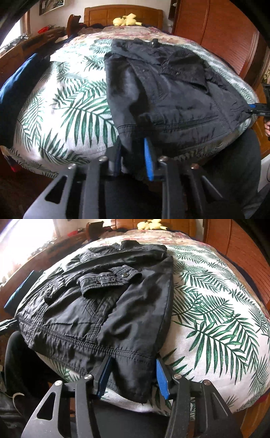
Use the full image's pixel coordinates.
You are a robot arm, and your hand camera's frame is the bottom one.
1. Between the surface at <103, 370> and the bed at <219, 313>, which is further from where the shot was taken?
the bed at <219, 313>
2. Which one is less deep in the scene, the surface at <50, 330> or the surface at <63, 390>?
the surface at <63, 390>
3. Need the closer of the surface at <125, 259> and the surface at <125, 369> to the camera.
the surface at <125, 369>
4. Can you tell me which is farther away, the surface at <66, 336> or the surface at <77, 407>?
the surface at <66, 336>
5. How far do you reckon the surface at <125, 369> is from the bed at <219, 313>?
7.4 inches
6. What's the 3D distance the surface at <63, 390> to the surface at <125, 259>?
13.1 inches
